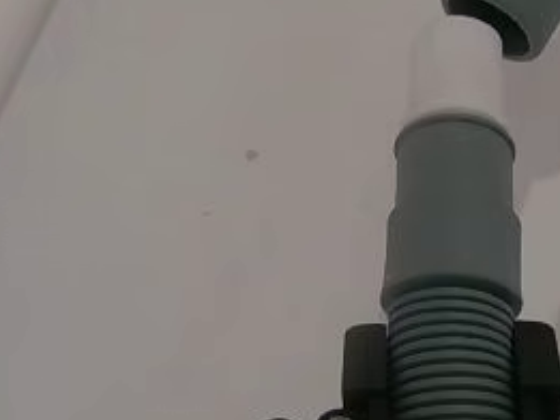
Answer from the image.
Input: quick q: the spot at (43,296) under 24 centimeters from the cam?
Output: No
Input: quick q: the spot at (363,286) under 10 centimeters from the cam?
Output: No
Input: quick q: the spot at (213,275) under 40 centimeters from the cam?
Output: Yes
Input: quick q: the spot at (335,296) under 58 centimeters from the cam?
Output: Yes
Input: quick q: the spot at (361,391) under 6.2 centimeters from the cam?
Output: No
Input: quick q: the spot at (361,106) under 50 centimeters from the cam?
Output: Yes
